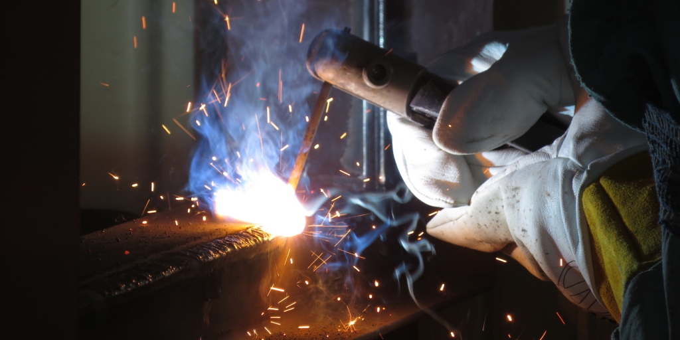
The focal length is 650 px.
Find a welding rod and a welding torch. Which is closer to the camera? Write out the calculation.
Welding rod: pixel (310, 135), depth ~ 56.7 cm
Welding torch: pixel (389, 89), depth ~ 50.4 cm
Comparison: 50.4 < 56.7
Closer to the camera: welding torch
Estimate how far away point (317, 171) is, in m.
0.701
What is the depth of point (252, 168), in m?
0.679
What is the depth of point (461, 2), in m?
0.661
